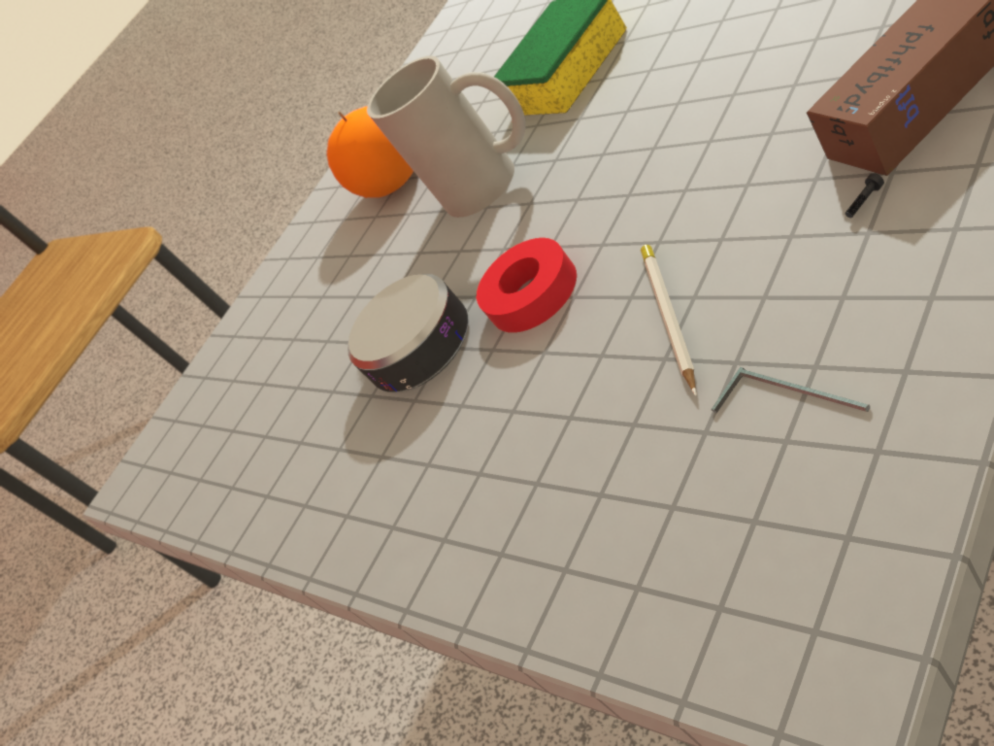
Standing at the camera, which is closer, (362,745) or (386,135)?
(386,135)

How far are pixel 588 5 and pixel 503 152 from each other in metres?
0.152

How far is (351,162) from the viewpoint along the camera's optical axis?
0.840 meters

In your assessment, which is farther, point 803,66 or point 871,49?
point 803,66

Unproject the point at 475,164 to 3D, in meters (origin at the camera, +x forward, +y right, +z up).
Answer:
(0.761, -0.017, 0.159)

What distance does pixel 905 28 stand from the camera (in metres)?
0.572

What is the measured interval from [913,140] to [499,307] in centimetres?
26.6

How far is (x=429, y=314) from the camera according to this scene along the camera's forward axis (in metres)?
0.668

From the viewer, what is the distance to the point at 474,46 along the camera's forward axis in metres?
0.987

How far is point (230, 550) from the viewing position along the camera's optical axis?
2.258 feet

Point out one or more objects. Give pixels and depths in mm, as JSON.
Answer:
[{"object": "pencil", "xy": [669, 317], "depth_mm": 579}, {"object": "can", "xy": [408, 333], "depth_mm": 667}]

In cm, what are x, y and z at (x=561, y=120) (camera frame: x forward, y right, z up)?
(80.2, 5.2, 20.2)

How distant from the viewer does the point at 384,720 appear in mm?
1327

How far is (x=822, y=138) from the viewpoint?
0.584 m

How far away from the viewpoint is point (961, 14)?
55.3cm

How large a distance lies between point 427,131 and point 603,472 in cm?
32.0

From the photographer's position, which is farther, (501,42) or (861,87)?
(501,42)

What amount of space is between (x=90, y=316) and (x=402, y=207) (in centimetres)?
86.6
